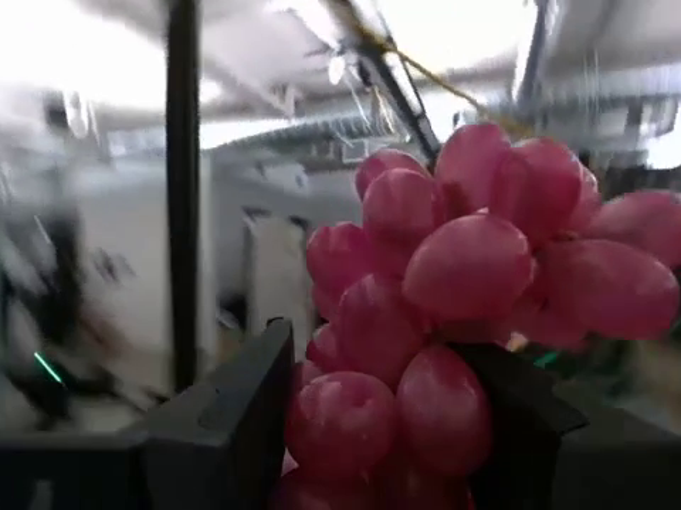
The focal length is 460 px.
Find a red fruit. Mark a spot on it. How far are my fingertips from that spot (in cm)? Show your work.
Where the fingertips would meet: at (369, 334), depth ~ 10.9 cm
Red fruit: at (339, 422), depth ~ 7.3 cm
Ahead = object depth - fingertip depth = 7.3 - 10.9 = -3.6 cm
Right of the fingertips ~ -0.8 cm
Down from the fingertips ~ 0.8 cm
Straight-line distance = sqrt(ahead**2 + right**2 + down**2) = sqrt((-3.6)**2 + (-0.8)**2 + 0.8**2) = 3.8 cm
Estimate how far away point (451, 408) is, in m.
0.073
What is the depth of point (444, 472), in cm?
7.4
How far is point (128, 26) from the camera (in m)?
3.208
